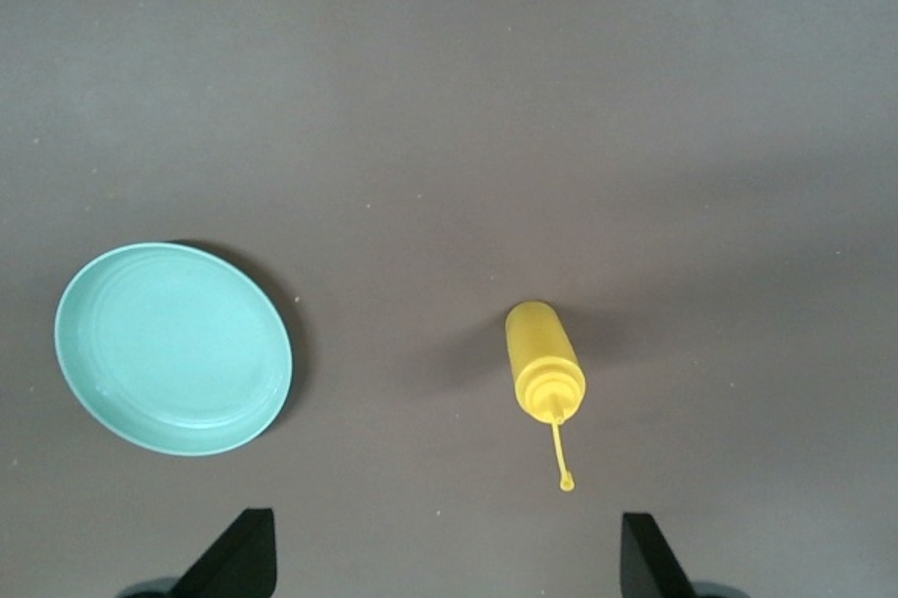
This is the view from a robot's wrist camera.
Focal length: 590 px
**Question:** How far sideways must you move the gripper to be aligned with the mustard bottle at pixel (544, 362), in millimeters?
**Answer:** It's 48 millimeters right.

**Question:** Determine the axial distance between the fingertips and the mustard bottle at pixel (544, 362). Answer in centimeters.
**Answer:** Approximately 23.6 centimeters.

